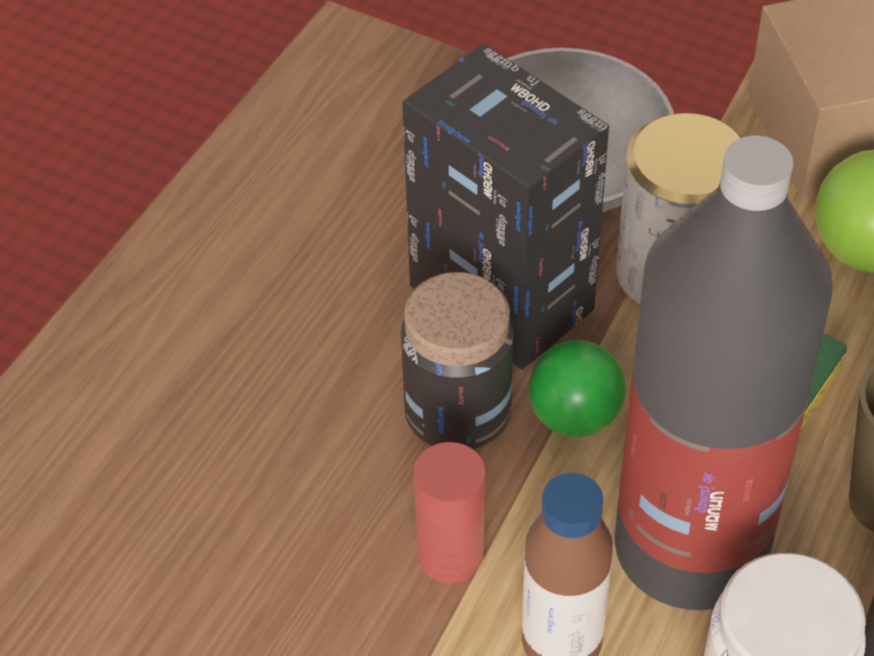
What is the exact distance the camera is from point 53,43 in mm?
2688

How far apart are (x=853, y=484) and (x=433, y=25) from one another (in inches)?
69.29

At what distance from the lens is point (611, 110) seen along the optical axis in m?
1.249

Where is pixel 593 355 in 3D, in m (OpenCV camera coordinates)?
(0.090, 0.016, 1.061)

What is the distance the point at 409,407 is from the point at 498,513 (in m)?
0.081

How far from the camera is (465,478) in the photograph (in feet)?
3.212

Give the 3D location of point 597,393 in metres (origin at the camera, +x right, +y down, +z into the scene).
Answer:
(0.091, 0.037, 1.053)

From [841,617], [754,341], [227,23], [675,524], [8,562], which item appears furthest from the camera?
[227,23]

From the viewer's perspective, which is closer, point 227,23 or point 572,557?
point 572,557

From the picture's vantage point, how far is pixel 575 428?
3.486ft

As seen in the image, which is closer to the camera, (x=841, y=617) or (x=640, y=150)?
(x=841, y=617)

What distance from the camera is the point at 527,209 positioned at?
101.4 centimetres

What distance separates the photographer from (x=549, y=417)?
41.89 inches

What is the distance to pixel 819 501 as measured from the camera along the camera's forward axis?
1.062 m

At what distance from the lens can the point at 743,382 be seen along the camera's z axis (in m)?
0.855

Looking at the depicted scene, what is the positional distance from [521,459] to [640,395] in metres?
0.186

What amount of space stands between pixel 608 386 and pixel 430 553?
0.142 meters
